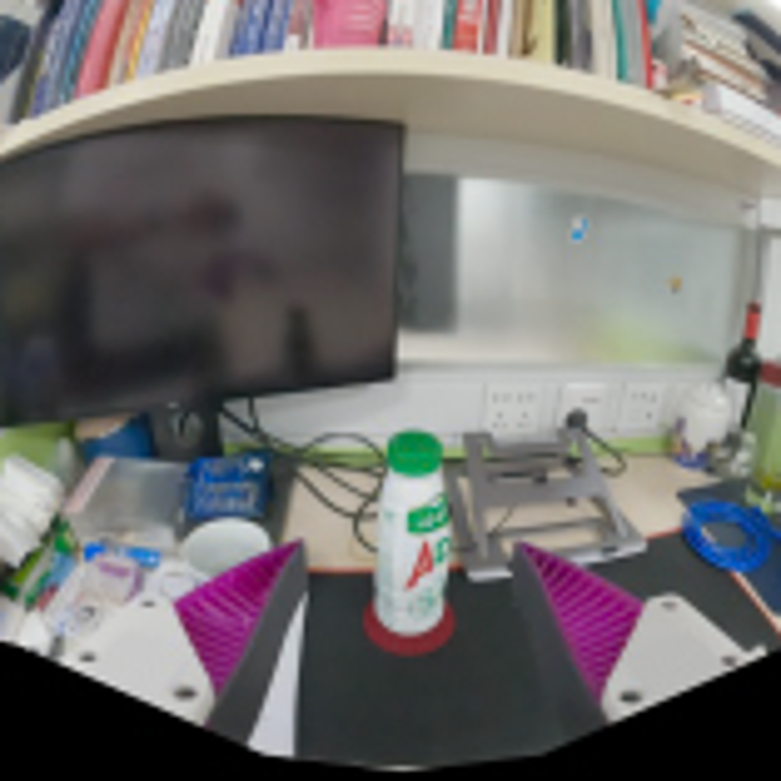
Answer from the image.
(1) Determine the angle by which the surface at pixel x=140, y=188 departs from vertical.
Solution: Approximately 5°.
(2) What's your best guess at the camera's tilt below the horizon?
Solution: Approximately 22°.
